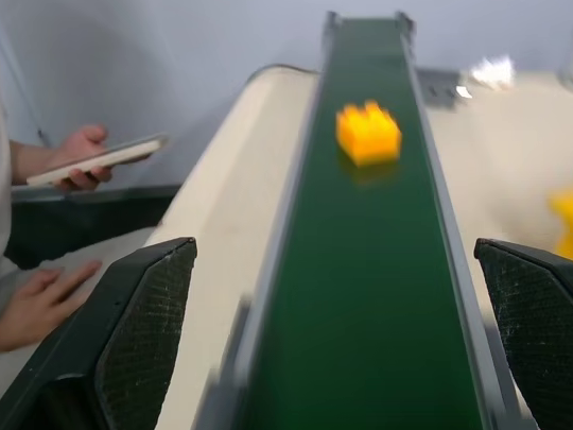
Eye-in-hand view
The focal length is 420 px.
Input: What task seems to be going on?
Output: Picking a yellow block off a conveyor
Input: Is the conveyor at pixel <367, 312> more distant from the camera than 300 mm? (yes/no)
Output: no
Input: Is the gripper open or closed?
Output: Open
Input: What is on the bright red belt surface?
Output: The belt surface is green, not red
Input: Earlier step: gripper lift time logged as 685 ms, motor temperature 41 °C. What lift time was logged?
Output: 685 ms
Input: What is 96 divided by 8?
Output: 12
